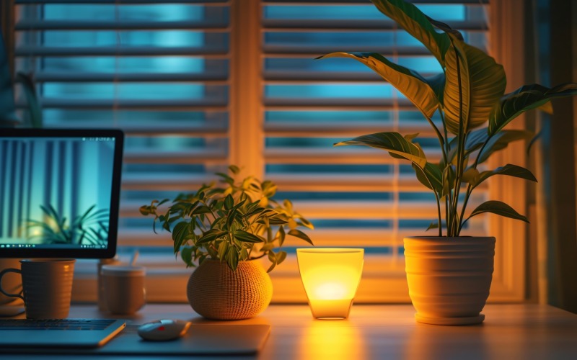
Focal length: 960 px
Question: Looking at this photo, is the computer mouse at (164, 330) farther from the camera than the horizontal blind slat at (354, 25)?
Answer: No.

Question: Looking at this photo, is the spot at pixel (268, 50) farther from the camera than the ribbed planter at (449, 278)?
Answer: Yes.

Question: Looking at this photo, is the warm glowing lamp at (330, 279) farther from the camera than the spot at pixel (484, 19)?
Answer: No.

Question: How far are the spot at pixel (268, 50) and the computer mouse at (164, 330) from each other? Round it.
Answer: 73 centimetres.

